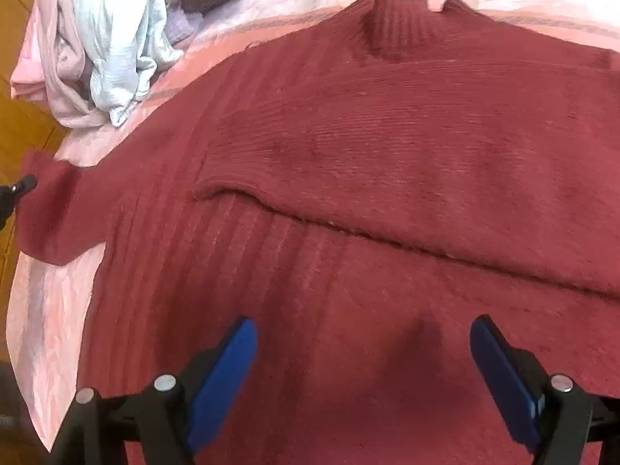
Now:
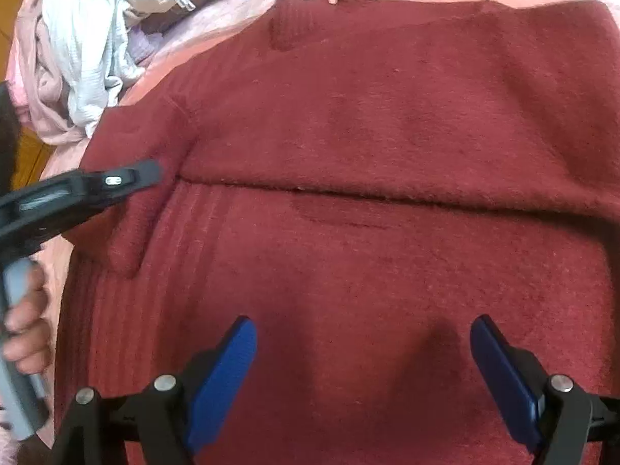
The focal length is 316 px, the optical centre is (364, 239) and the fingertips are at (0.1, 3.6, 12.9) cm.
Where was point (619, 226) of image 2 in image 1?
out of view
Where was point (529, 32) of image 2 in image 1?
out of view
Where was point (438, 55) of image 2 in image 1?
[585, 113]
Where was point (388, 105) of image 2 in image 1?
[547, 168]
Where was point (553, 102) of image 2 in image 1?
out of view
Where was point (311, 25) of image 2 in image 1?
[425, 36]
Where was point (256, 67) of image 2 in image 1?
[359, 74]
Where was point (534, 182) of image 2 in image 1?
out of view
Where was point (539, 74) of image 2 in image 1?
out of view
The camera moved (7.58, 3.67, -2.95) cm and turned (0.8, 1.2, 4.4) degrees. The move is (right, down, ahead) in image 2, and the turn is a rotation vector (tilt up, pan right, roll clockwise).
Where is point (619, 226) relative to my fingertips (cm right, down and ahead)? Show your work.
Match in image 1: out of view, so can't triangulate
Estimated depth ≈ 11.9 cm
Right of the camera ≈ 12.7 cm
Down from the camera ≈ -0.7 cm
Offset = (right, down, depth) - fingertips = (12.7, -0.7, 11.9) - (0.1, 3.6, 12.9) = (12.6, -4.3, -1.0) cm
Would the fingertips close on that exact spot? no
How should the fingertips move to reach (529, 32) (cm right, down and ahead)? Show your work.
Match in image 1: out of view, so can't triangulate
Estimated depth ≈ 15.2 cm
Right of the camera ≈ 10.8 cm
Down from the camera ≈ -13.6 cm
Offset = (right, down, depth) - fingertips = (10.8, -13.6, 15.2) - (0.1, 3.6, 12.9) = (10.7, -17.2, 2.3) cm
Would the fingertips close on that exact spot? no
